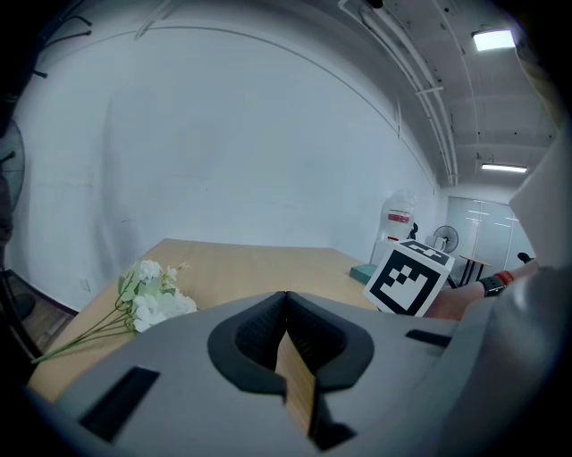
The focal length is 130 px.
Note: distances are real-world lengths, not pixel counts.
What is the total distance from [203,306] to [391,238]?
1.573 metres

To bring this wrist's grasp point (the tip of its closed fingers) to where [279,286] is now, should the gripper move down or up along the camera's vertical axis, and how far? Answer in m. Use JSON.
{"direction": "down", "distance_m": 0.130}

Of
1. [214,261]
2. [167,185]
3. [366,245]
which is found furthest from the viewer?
[366,245]

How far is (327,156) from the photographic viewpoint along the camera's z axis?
0.879 m

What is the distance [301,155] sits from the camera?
2.613 feet

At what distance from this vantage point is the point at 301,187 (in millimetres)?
829

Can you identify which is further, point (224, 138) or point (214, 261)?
point (224, 138)

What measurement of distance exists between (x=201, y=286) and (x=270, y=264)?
276 millimetres

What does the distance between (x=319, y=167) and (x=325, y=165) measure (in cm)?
5.9

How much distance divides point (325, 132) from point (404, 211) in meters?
1.061

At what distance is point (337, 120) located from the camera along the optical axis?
2.866 ft

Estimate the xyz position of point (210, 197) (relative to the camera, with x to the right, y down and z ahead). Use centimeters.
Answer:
(-39.2, -14.5, 62.6)

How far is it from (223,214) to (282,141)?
54.5 centimetres

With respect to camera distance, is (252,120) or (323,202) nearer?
(252,120)

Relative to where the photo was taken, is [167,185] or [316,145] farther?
[316,145]

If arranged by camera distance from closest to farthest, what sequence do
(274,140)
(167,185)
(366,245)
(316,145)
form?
(167,185) < (274,140) < (316,145) < (366,245)

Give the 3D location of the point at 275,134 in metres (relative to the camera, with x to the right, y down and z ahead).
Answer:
(-0.072, -0.543, 0.709)

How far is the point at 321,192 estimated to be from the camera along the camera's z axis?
35.28 inches

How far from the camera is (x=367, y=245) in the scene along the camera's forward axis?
1.229 m

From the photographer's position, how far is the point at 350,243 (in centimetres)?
110.5

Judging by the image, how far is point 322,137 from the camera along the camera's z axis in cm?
83.8

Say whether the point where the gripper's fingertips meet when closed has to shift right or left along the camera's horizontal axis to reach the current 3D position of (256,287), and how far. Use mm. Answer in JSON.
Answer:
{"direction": "left", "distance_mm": 99}

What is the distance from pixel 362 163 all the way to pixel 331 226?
0.646m

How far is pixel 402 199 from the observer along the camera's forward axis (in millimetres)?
1124

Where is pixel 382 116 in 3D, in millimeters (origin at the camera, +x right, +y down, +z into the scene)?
(1121, -1298, 1134)

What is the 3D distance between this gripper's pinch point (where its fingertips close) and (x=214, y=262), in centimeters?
45.4

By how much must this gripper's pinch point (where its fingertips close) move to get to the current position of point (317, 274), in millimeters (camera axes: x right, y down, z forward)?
(108, 136, 394)
